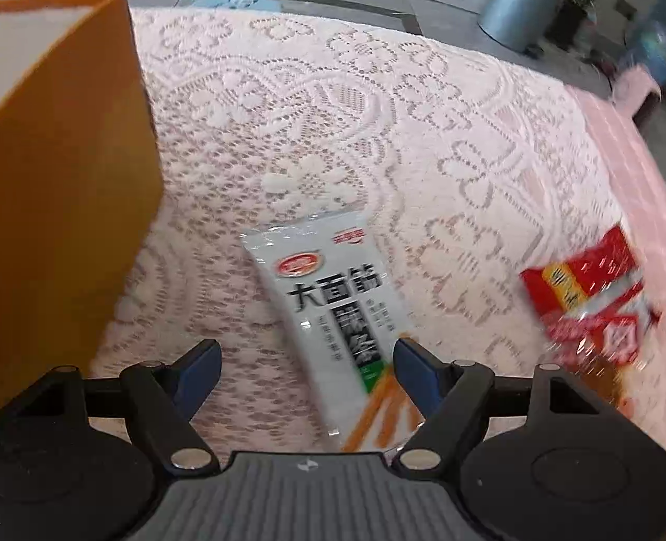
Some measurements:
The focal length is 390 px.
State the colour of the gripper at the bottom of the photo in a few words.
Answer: Black and dark grey
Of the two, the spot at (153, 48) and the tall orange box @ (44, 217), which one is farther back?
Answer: spot at (153, 48)
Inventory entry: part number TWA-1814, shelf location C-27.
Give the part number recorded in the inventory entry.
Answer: The part number is TWA-1814.
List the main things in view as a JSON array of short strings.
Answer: ["snack packet with Chinese writing", "red snack packaging", "orange-yellow box", "lace tablecloth", "black gripper"]
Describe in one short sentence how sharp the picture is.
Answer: The picture is somewhat soft and grainy, with slight blur.
